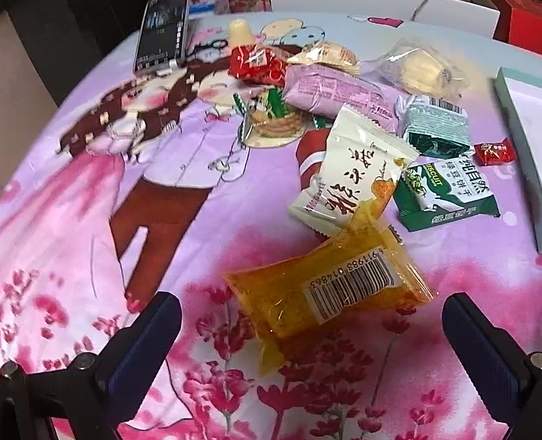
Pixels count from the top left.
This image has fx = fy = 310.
Give the depth of the spot at pixel (x=235, y=423) relative to the camera.
1. 15.9 centimetres 2. 22.9 centimetres
1
Along the viewing direction, how far away is the spot at pixel (x=286, y=159)?
1. 25.4 centimetres 2. 12.9 centimetres
1
How far is the spot at pixel (x=453, y=210) from me, looking through this camera?
1. 29.4 centimetres 2. 12.3 centimetres 3. 19.0 centimetres
3
quick check: the spot at pixel (x=96, y=227) or the spot at pixel (x=262, y=263) closer to cam?
1. the spot at pixel (x=96, y=227) 2. the spot at pixel (x=262, y=263)
2
Find the depth of the spot at pixel (x=433, y=367).
1. 7.4 centimetres 2. 15.4 centimetres
2
